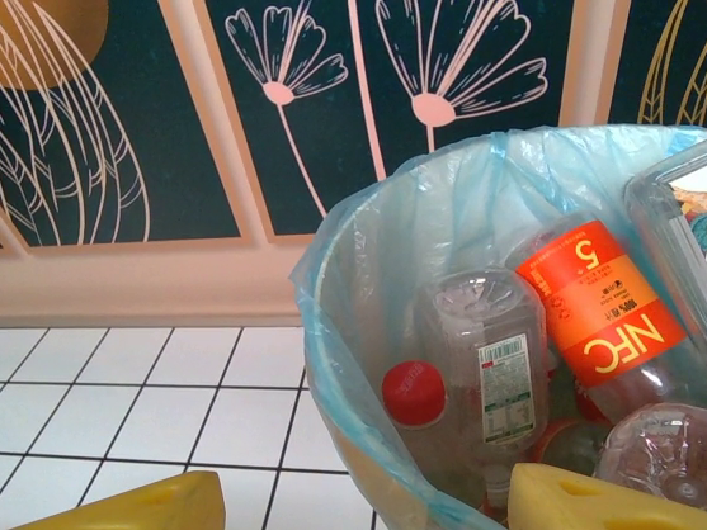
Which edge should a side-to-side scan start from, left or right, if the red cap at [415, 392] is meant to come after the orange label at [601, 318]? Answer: Right.
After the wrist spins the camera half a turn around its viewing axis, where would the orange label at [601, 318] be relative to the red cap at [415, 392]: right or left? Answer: Left.
